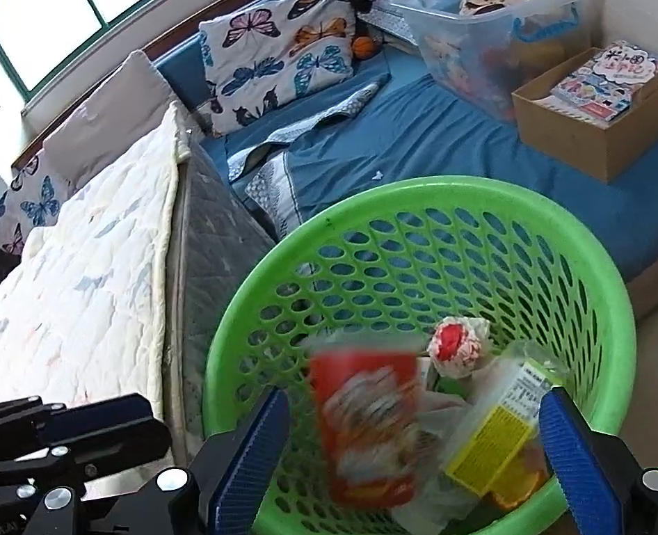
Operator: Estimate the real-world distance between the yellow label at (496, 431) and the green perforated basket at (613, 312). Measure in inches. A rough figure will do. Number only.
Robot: 5
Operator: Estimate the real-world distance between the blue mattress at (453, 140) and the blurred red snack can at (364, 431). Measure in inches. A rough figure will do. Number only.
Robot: 28
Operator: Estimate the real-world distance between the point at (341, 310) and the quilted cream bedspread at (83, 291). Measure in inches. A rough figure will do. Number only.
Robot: 11
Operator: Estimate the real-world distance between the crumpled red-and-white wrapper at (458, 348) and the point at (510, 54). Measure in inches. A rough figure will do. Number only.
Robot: 25
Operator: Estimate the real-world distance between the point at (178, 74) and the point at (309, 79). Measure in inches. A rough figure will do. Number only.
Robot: 23
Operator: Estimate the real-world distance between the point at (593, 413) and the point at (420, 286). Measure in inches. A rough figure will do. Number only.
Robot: 9
